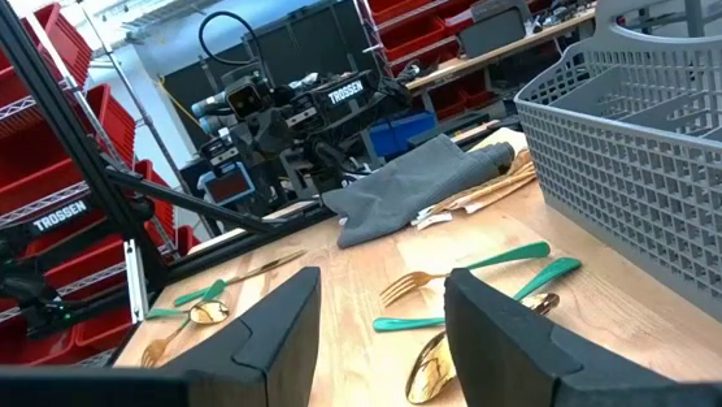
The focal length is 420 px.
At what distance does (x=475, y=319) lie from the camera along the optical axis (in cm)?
8.6

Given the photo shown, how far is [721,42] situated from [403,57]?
3.430m

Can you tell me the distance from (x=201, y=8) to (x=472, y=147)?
3.943 meters

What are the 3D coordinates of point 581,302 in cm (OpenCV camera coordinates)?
(17.8, 8.0, 34.6)

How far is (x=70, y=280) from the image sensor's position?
1693 millimetres

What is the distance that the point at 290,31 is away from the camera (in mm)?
3718

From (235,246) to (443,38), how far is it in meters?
3.187

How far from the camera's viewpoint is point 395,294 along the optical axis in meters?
0.455

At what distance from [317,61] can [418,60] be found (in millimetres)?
911

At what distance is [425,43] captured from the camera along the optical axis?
3.528 meters

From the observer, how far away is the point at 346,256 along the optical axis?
0.609 m

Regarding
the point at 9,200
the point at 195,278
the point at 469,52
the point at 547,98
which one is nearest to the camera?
the point at 547,98

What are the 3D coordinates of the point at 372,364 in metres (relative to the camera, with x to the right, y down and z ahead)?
(0.010, 0.144, 0.373)

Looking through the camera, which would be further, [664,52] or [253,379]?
[664,52]

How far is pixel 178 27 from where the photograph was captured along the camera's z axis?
12.687ft

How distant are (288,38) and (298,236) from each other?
3378 mm

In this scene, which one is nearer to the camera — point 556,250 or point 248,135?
point 556,250

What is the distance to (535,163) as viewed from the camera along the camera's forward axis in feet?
1.621

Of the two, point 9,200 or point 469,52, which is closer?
point 9,200

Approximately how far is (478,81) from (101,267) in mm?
2865

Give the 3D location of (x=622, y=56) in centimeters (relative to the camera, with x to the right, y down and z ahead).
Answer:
(25.6, -14.4, 42.2)

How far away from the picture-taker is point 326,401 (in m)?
0.352

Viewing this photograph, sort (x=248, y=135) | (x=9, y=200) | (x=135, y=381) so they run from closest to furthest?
(x=135, y=381), (x=248, y=135), (x=9, y=200)
